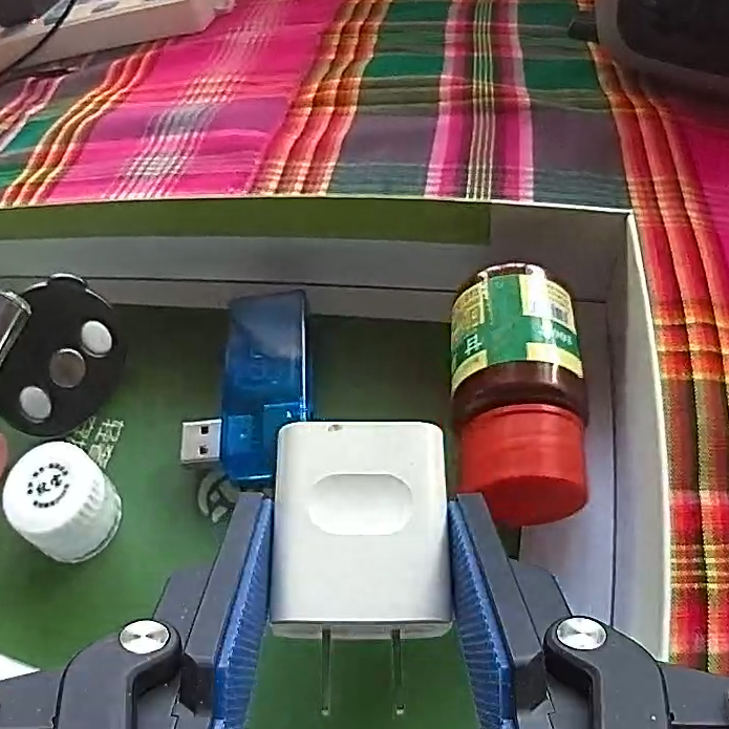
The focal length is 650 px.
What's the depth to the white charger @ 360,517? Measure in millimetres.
about 114 mm
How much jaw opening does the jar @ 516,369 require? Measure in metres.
about 0.030 m
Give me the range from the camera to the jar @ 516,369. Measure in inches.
about 5.3 in
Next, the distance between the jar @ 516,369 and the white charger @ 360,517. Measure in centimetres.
about 4.8 cm
